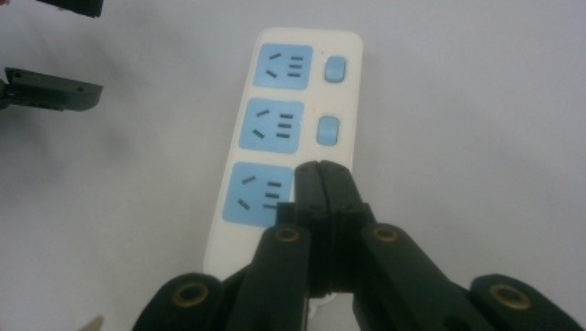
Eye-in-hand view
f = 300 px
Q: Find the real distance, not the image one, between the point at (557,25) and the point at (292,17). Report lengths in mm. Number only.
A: 197
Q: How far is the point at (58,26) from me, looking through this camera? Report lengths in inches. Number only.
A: 10.2
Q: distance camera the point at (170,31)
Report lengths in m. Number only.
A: 0.248
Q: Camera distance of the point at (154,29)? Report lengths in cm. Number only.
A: 25.0
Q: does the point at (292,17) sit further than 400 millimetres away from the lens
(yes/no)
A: No.
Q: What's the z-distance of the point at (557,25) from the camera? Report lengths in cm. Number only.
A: 22.0
